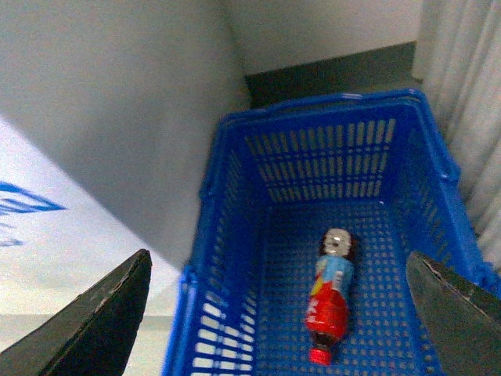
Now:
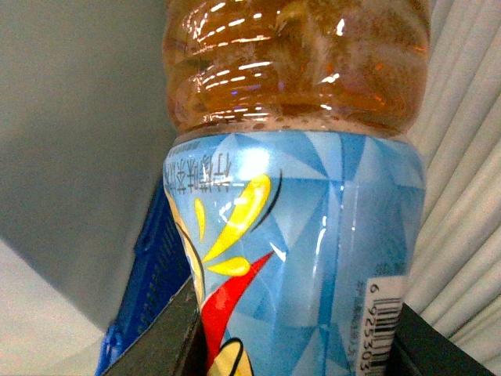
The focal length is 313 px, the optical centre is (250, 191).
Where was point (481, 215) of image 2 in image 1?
out of view
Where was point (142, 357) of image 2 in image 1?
on the gripper
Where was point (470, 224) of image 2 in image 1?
out of view
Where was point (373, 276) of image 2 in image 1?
moved
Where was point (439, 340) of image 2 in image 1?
on the gripper
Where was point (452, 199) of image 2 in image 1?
out of view
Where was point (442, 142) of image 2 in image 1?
out of view
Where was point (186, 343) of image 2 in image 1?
on the gripper
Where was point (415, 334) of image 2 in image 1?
on the gripper
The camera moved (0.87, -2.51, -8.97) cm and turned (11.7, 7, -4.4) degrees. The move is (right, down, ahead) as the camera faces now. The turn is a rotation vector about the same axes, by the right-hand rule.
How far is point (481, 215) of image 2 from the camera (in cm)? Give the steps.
In image 1: out of view, so can't triangulate
Estimated depth ≈ 30.6 cm
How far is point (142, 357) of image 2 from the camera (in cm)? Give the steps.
In image 1: it moves with the camera, so can't triangulate
Estimated depth ≈ 6.0 cm
